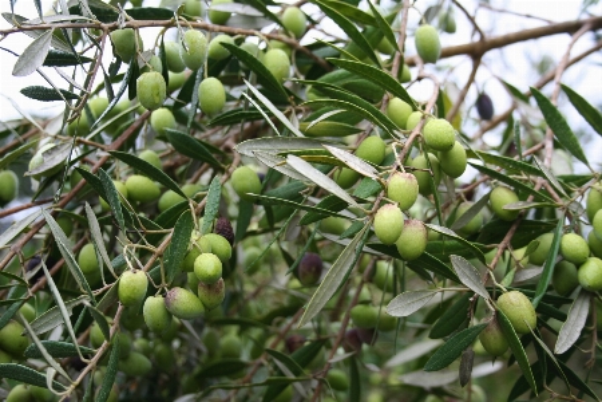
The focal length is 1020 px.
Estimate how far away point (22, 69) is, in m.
0.48
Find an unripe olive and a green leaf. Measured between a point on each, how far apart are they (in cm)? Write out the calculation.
Unripe olive: at (518, 311), depth: about 49.3 cm
Green leaf: at (335, 276), depth: about 46.3 cm
Gap in the image plane: about 9.1 cm
Depth gap = 49.3 - 46.3 = 3.0 cm
Distance = sqrt(gap in the image plane^2 + depth gap^2) = sqrt(9.1^2 + 3.0^2) = 9.6 cm
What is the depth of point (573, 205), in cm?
54.5
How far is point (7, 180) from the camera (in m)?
0.62
